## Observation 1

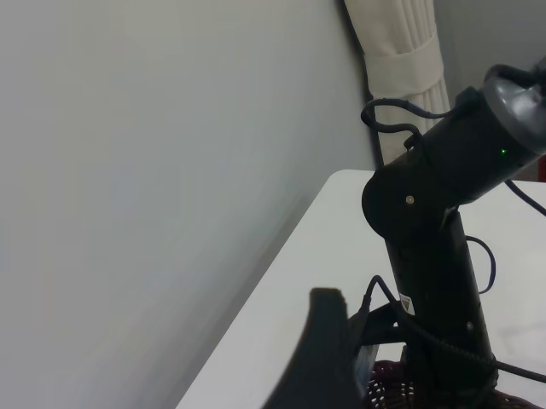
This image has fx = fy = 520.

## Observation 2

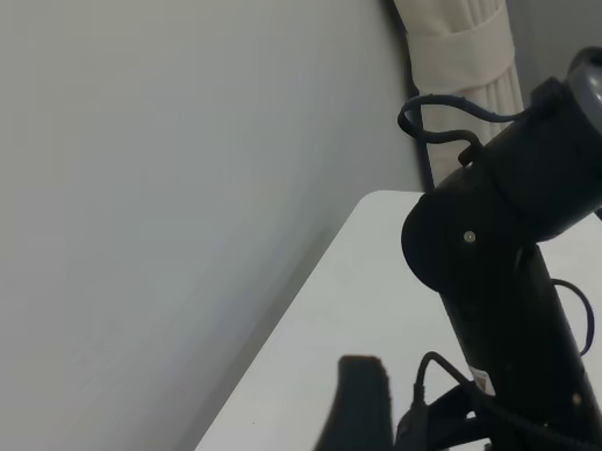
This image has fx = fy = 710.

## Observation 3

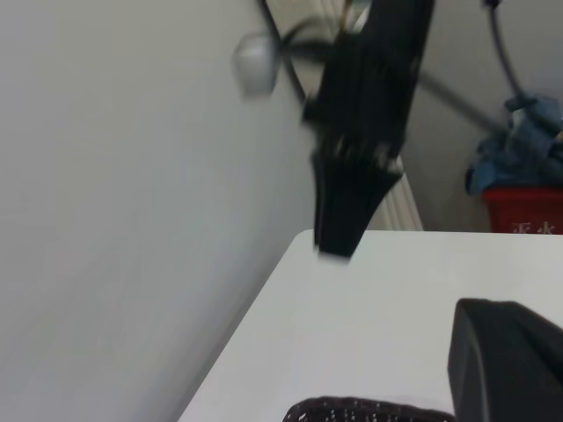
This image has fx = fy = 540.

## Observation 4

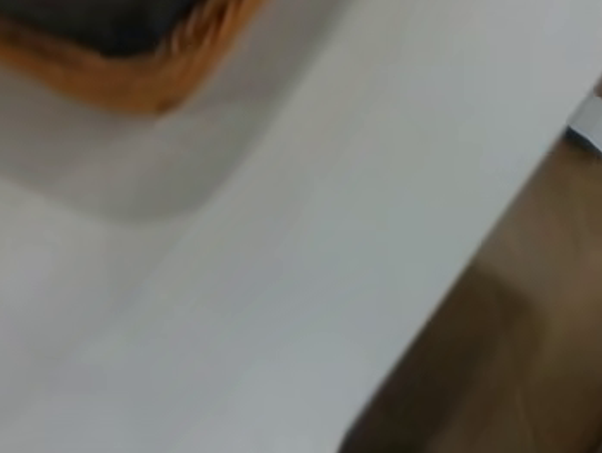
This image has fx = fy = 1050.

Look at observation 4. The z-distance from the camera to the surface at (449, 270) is 16 in.
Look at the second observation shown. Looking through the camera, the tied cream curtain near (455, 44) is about 53 in away.
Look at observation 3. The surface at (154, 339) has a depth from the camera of 32 in.
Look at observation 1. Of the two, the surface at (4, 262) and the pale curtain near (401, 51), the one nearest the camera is the surface at (4, 262).
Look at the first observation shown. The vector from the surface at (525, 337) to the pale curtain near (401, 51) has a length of 34 in.
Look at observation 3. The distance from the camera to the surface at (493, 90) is 50 in.
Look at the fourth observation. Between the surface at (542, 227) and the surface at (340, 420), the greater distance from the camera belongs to the surface at (542, 227).
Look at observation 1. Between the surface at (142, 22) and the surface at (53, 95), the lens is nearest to the surface at (53, 95).
